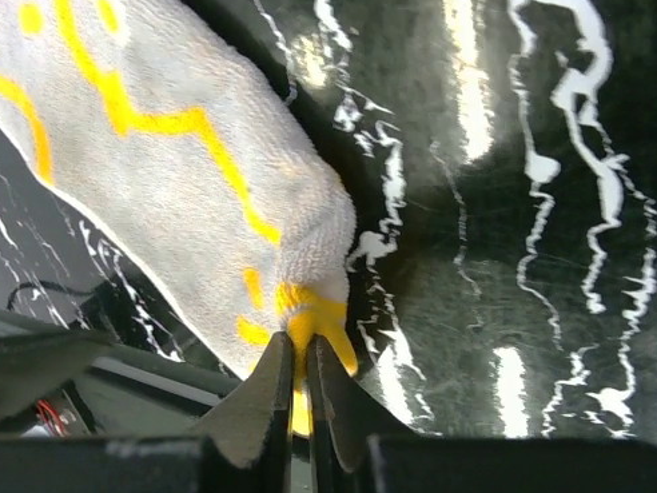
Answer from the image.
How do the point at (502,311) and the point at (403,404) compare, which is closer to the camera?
the point at (502,311)
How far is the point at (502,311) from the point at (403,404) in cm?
around 6.3 cm
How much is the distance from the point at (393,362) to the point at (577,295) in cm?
around 7.1 cm
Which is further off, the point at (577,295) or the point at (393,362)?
the point at (393,362)
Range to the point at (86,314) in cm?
around 32.5 cm
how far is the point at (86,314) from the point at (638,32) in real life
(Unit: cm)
around 31.9 cm
